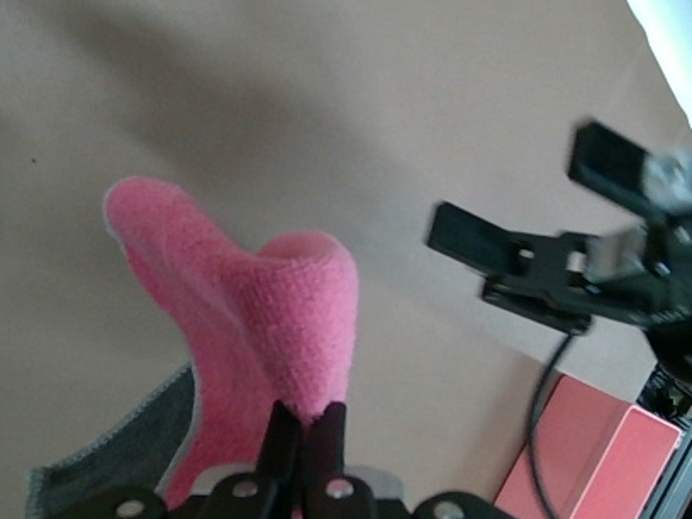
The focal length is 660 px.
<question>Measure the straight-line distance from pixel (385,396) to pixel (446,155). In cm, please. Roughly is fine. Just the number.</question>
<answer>25</answer>
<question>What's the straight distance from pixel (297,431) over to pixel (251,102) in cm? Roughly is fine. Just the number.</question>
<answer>34</answer>
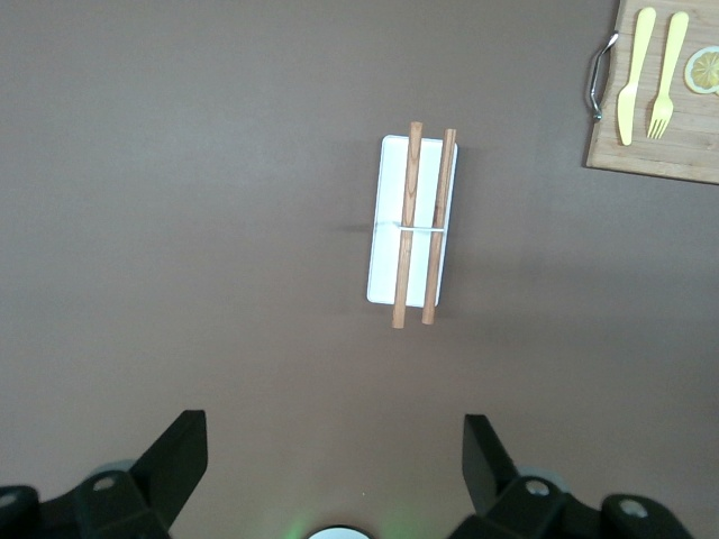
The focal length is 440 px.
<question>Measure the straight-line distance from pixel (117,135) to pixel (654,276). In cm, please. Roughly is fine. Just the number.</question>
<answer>81</answer>
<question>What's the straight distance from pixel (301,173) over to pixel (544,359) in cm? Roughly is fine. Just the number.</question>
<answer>46</answer>
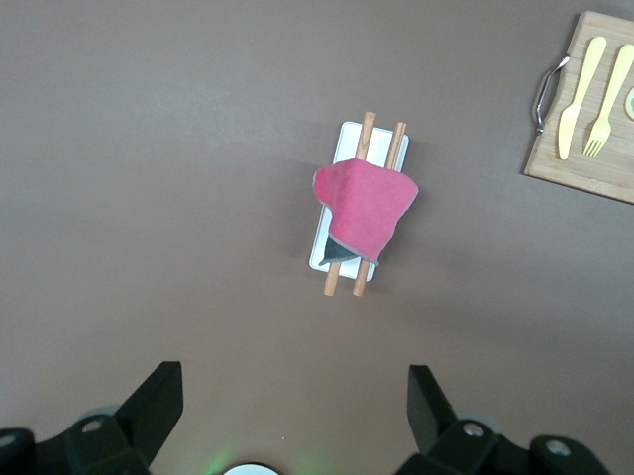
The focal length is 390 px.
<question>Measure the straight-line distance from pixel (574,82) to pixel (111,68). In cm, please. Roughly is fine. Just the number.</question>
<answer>71</answer>
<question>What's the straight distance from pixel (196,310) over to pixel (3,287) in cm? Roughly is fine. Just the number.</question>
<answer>35</answer>
